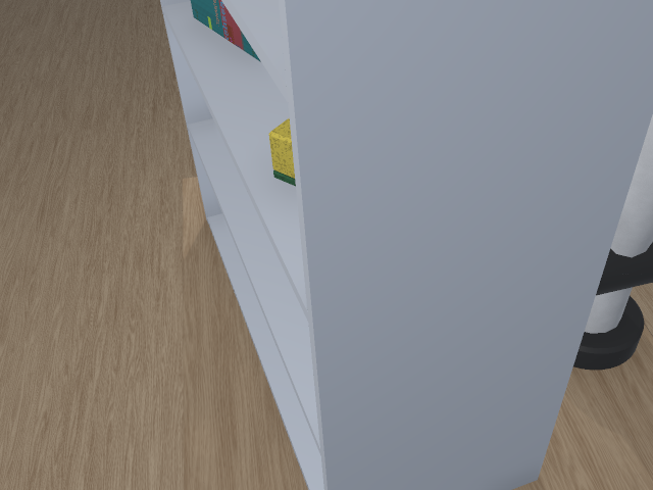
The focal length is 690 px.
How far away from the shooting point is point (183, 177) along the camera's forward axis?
7.425 ft

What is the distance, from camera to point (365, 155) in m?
0.33

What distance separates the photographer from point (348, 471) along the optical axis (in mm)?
513

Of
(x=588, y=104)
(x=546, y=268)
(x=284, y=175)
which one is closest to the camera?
(x=588, y=104)

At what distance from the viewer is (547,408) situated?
56.2cm

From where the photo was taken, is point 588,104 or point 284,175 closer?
point 588,104

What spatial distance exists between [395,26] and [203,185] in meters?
0.64

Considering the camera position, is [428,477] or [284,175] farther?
[428,477]

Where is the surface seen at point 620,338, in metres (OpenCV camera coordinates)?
(0.306, 0.097, 0.722)

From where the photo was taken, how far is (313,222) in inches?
13.53

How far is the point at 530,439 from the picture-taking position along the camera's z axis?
23.09 inches

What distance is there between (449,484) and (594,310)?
0.813ft

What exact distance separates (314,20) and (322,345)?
0.655 feet

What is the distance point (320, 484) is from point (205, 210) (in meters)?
0.43

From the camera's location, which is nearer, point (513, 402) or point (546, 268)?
point (546, 268)

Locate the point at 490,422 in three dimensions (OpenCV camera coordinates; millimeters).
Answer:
(128, 139, 542)

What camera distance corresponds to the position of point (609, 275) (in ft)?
2.14

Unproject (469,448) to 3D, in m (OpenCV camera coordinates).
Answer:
(0.116, 0.165, 0.558)

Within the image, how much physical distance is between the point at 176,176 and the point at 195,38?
1.63m

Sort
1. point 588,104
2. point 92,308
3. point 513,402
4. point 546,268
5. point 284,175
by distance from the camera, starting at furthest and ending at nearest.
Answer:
point 92,308 > point 513,402 > point 284,175 > point 546,268 > point 588,104

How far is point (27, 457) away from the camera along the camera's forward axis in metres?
1.51

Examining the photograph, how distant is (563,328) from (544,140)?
0.586 feet

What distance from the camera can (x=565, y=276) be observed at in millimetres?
451
